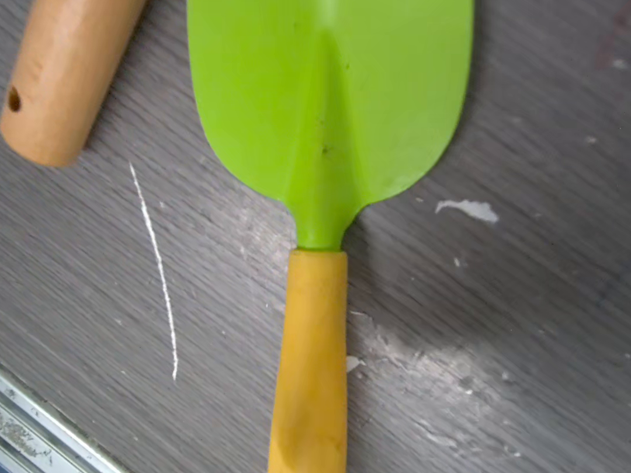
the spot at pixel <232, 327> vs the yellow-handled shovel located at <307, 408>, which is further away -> The spot at pixel <232, 327>.
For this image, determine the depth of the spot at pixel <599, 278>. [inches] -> Approx. 4.0 inches.
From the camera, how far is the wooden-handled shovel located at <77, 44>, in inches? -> Approx. 4.3 inches.
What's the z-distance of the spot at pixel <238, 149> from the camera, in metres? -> Approx. 0.117 metres.
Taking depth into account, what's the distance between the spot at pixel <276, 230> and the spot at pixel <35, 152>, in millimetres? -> Approx. 76 millimetres.
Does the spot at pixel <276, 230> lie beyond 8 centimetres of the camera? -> Yes.
